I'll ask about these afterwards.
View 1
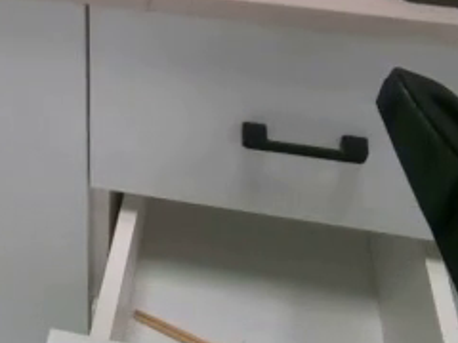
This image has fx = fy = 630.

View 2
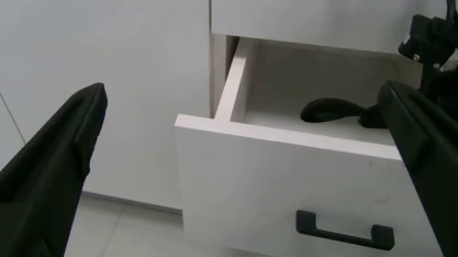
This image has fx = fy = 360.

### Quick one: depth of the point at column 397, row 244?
41.1 centimetres.

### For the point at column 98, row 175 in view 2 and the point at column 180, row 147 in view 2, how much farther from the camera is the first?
35.0 centimetres.

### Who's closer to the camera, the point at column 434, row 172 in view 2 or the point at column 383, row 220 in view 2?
The point at column 434, row 172 in view 2.

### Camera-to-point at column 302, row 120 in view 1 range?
53.6 centimetres.

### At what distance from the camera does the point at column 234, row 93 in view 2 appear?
44.0 centimetres.

